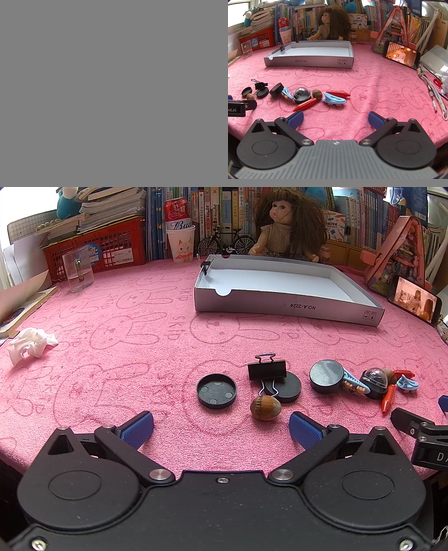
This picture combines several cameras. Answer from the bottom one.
Question: How wide is the hazelnut at (x=265, y=407), for grasping purposes, in m?
Answer: approximately 0.022 m

Question: Width of the upturned black cap at (x=216, y=390) please. [m]
Answer: approximately 0.033 m

Question: What's the straight distance from the upturned black cap at (x=216, y=390) over to the paper cup at (x=180, y=226), in m?
Answer: approximately 0.458 m

Question: Give an estimate of the distance between the red basket at (x=103, y=247) and the long-haired doll at (x=288, y=223). [m]
Answer: approximately 0.523 m

